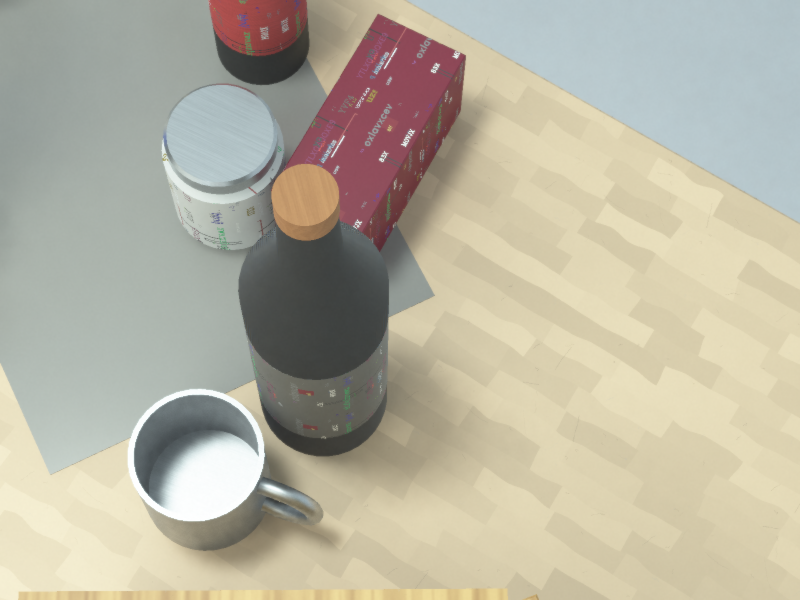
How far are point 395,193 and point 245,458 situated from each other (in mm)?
180

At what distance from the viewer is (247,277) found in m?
0.888

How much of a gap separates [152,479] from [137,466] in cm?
5.4

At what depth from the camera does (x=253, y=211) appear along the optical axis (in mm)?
1055

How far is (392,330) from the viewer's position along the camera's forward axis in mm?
1091

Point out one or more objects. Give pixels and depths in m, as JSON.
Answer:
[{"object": "bottle", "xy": [316, 319], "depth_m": 0.868}, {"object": "mug", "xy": [208, 472], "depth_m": 1.055}]

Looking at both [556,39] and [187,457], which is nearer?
[187,457]

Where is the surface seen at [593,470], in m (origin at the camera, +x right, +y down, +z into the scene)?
(0.115, 0.101, 1.062)

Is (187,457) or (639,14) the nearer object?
(187,457)

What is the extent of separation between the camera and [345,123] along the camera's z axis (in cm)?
105.2

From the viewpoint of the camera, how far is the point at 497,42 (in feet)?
6.189

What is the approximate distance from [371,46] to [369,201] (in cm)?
10.1

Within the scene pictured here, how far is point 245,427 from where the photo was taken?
102.3 centimetres

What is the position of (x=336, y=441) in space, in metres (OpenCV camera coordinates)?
(-0.037, 0.082, 1.035)

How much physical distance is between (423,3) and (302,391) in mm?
1028

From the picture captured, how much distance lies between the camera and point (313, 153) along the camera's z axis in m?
1.045

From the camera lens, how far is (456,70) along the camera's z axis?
3.497 ft

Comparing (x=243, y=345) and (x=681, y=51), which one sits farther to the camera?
(x=681, y=51)
